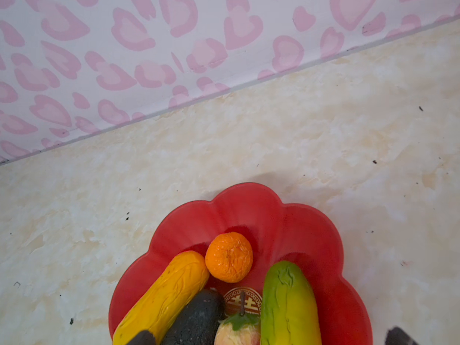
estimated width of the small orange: 4.9 cm
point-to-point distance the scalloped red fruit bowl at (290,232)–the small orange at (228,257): 6.9 cm
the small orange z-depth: 26.0 cm
